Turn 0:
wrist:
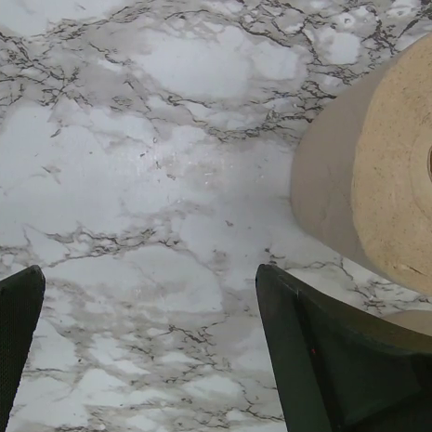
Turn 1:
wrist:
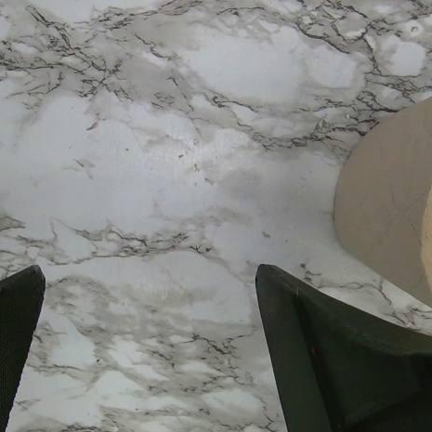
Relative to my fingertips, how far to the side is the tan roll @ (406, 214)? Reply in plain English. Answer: My estimate is 105mm right.
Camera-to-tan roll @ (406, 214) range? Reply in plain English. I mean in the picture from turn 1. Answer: 147mm from the camera.
